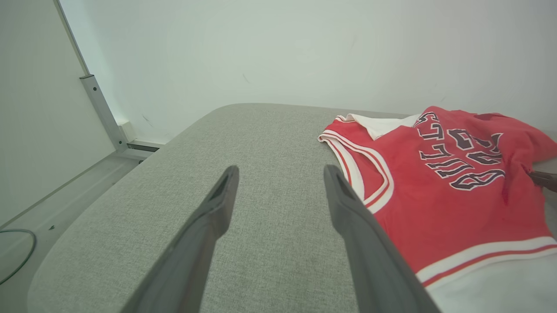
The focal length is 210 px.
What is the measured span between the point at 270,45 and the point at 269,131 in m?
0.37

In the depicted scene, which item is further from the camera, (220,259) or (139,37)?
(139,37)

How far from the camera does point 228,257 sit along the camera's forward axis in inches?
7.96

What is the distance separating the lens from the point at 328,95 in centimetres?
63.7

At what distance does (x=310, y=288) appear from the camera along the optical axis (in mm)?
179

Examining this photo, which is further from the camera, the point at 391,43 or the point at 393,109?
the point at 393,109

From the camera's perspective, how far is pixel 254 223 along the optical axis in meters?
0.23

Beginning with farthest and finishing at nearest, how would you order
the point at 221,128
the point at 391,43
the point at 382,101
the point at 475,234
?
the point at 382,101 → the point at 391,43 → the point at 221,128 → the point at 475,234

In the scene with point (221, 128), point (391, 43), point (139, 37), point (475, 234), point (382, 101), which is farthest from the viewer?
point (139, 37)

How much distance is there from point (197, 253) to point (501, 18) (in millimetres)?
759

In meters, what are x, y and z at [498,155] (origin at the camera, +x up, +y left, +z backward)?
(0.013, -0.293, -0.268)

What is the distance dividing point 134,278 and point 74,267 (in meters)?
0.07

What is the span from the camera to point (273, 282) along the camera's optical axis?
18.4cm

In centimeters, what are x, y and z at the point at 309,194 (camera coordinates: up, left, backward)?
(-3.4, -3.6, -25.3)

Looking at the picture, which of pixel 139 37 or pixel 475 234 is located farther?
pixel 139 37

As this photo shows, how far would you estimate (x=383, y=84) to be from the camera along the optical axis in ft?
1.92

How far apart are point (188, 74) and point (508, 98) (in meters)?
0.95

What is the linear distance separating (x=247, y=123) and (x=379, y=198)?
278 mm

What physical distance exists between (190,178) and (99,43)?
32.94 inches

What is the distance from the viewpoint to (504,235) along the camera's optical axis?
7.36 inches

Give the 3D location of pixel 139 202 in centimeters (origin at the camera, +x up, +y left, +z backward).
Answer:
(-4.8, 17.8, -26.3)

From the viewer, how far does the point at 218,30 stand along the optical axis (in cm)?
61.5

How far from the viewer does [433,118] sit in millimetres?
312
